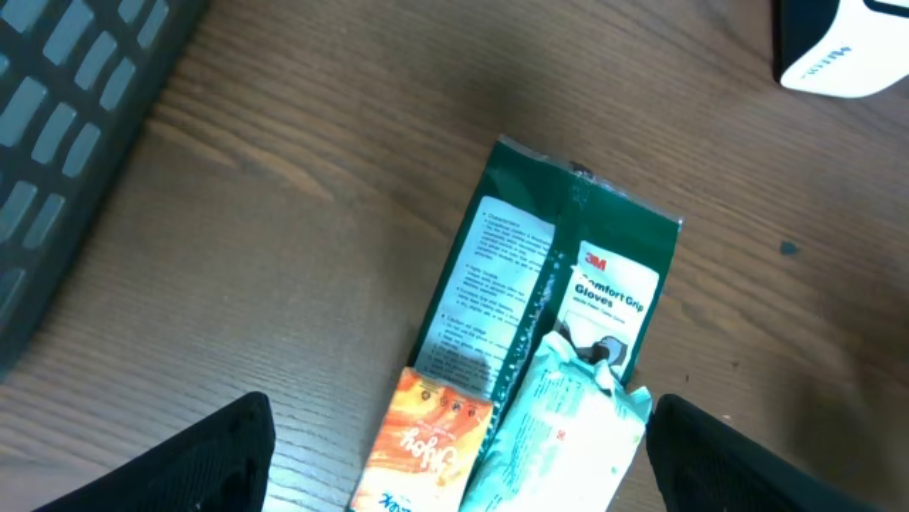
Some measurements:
[request] Consider two statements: the orange tissue packet seen at [421, 460] is to the right of the pale green wipes packet seen at [570, 435], and the orange tissue packet seen at [421, 460] is to the left of the pale green wipes packet seen at [570, 435]. Which statement fails, the first claim or the second claim?
[reply] the first claim
[request] Reading the objects left to right like words in a sentence, does the orange tissue packet seen at [421, 460] come before or after the pale green wipes packet seen at [570, 435]?
[reply] before
